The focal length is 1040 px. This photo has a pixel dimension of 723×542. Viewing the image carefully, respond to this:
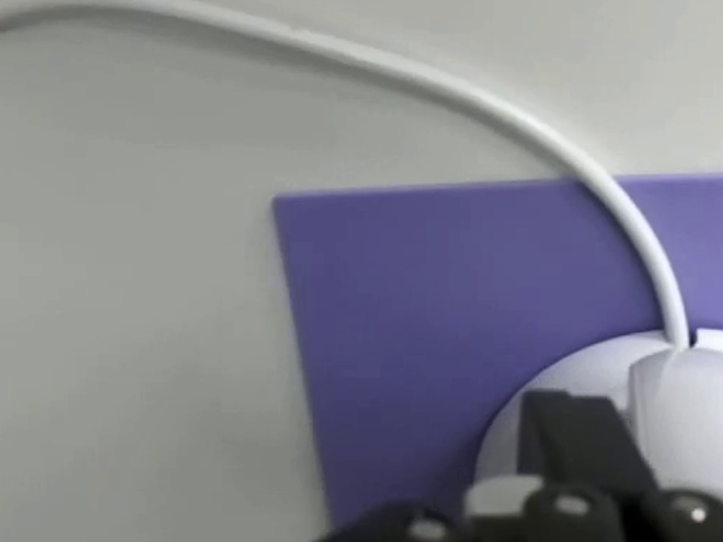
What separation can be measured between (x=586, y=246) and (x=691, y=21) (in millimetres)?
70

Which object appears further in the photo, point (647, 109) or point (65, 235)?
point (65, 235)

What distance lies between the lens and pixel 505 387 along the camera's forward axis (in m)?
0.338

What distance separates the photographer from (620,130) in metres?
0.290

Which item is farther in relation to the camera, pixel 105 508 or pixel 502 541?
pixel 105 508

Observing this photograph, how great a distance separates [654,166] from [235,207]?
0.411 ft

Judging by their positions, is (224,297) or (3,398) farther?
(3,398)

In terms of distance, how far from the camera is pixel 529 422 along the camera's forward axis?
0.519 feet

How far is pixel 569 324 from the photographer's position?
322 mm

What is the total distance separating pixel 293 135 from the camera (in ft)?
1.007

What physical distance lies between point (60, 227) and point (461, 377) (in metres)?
0.139

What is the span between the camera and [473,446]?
0.353 metres

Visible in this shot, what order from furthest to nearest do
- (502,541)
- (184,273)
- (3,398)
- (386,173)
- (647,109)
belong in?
(3,398) → (184,273) → (386,173) → (647,109) → (502,541)

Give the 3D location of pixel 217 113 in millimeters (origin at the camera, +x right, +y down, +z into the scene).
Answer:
(-42, -45, 308)

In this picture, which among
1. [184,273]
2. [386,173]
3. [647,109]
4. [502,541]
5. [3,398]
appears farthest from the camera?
[3,398]

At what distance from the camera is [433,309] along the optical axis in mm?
328

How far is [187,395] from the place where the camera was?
365mm

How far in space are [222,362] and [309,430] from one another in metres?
0.039

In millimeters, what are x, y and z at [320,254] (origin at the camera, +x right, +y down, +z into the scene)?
(-13, -5, 325)

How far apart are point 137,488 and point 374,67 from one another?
0.634 ft

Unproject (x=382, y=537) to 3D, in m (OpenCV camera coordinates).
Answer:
(0.002, 0.030, 0.117)

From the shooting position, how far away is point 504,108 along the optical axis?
290 mm
